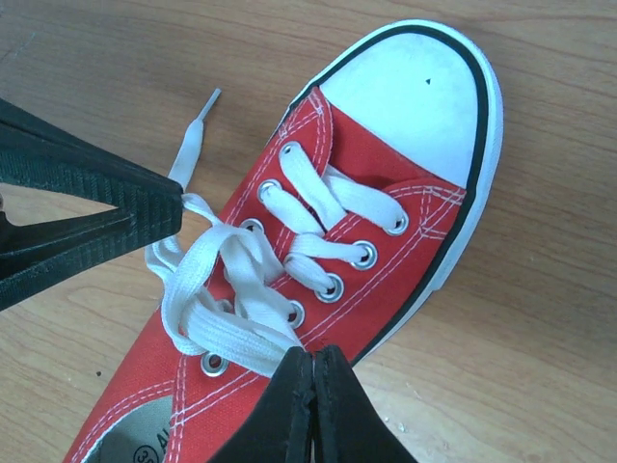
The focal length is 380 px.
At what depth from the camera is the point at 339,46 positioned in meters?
0.184

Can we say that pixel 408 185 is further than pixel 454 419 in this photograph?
No

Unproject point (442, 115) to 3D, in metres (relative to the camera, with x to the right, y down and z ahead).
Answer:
(0.045, -0.039, 0.128)

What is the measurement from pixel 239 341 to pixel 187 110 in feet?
0.451

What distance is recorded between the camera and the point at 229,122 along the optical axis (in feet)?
0.636

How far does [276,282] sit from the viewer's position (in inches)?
5.26

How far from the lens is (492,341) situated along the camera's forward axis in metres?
0.160

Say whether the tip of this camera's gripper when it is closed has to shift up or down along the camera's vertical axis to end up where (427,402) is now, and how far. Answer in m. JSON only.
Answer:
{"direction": "down", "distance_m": 0.041}

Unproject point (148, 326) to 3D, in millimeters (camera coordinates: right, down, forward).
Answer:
(-61, 37, 144)

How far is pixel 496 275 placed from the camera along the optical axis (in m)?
0.161

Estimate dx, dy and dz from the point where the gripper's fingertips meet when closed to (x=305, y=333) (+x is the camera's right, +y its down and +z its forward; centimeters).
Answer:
(-0.2, 0.0, 3.1)

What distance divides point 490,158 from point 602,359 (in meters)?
0.096

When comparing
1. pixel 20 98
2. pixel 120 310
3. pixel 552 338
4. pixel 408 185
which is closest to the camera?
pixel 408 185

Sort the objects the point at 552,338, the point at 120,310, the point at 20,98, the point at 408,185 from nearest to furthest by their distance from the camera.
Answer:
the point at 408,185
the point at 552,338
the point at 120,310
the point at 20,98

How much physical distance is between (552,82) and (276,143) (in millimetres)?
123

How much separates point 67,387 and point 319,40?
22.6 centimetres

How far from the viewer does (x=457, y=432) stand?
160 mm

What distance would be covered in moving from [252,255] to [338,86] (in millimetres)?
69

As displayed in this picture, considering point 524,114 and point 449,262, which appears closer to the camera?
point 449,262

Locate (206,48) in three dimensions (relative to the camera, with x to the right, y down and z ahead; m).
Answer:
(-0.055, -0.097, 0.200)

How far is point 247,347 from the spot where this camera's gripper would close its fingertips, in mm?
27

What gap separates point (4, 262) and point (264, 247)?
0.270 ft

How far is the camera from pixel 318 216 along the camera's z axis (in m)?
0.139

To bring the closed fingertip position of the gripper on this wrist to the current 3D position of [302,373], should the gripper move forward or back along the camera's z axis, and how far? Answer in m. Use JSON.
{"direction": "back", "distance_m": 0.022}

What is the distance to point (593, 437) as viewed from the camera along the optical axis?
0.489 ft

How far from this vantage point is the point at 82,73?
0.712 ft

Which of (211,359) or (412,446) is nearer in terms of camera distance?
(211,359)
